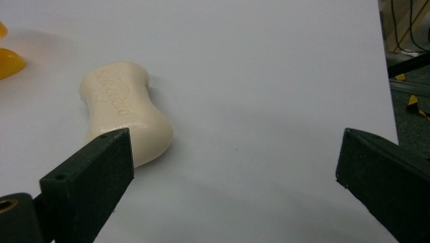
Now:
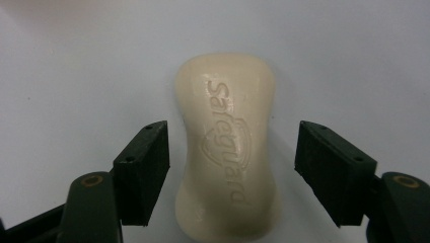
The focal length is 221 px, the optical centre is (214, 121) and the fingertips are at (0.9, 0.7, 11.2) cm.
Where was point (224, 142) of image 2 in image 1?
[108, 92]
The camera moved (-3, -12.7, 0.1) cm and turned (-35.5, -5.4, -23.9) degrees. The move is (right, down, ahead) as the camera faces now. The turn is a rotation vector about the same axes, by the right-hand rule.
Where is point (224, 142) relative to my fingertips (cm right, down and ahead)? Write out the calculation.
In image 1: (108, 92)
Lens distortion: small
Without the rotation = (108, 92) rotated by (35.5, 5.4, 23.9) degrees = (158, -136)
Shift in y = -136 - 142 = -278 px
Pixels from centre = -136 - 121 = -257 px
Depth = (focal length × move down - pixels from centre × move ahead) / shift = (221 × (-12.7) - (-257) × 0.1) / (-278) = (-2806.7 - (-25.7)) / (-278) = -2781 / (-278) = 10.0 cm
Right of the camera = (x - centre x) × depth / focal length = (224 - 214) × 10.0 / 221 = 0.5 cm
Down from the camera = (y - centre y) × depth / focal length = (142 - 121) × 10.0 / 221 = 1.0 cm
Offset = (right, down, depth) - fingertips = (0.5, 1.0, 10.0) - (0.9, 0.7, 11.2) = (-0.4, 0.3, -1.2) cm
Between the fingers? yes
